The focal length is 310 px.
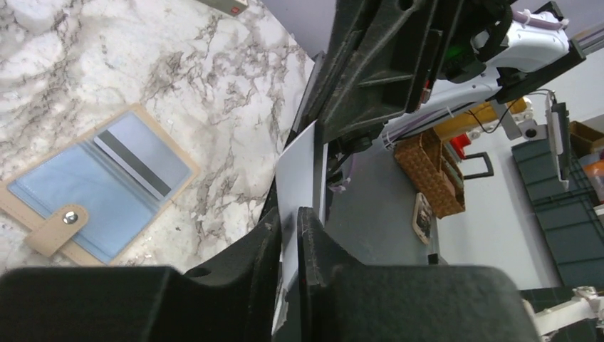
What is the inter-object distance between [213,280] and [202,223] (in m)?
0.311

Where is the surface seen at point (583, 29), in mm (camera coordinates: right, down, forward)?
(555, -290, 611)

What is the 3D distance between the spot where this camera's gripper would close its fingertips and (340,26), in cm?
10.0

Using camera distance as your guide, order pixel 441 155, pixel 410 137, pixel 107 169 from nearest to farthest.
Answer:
pixel 107 169 → pixel 410 137 → pixel 441 155

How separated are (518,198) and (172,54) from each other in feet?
8.267

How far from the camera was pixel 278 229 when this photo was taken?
0.123m

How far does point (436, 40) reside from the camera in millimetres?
174

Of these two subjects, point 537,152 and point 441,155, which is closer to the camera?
point 441,155

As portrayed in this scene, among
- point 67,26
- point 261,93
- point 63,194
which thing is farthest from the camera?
point 261,93

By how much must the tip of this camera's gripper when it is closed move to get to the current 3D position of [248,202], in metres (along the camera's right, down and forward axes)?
(-0.070, 0.019, 0.270)

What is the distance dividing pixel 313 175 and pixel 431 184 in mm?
800

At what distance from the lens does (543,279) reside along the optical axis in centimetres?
193.0

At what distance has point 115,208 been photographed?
0.290 metres

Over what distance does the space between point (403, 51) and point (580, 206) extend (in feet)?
8.165

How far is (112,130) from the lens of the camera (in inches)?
12.41

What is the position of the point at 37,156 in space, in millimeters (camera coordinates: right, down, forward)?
(-230, -16, 263)

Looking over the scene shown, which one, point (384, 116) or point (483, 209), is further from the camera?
point (483, 209)

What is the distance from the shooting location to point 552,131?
0.585m

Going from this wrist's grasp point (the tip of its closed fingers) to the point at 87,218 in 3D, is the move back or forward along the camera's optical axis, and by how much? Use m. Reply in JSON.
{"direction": "forward", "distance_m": 0.105}

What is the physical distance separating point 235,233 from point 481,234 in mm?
2367

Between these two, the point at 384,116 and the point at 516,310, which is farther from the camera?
the point at 384,116

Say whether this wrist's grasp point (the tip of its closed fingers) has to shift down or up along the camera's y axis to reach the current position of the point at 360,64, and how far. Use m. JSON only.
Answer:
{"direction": "up", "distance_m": 0.072}

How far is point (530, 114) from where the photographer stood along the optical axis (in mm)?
804

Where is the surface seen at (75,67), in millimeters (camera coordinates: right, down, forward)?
(-234, -110, 311)

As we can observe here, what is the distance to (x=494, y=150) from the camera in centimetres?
247.0

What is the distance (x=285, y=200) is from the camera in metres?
0.135

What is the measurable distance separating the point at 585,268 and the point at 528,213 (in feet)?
1.451
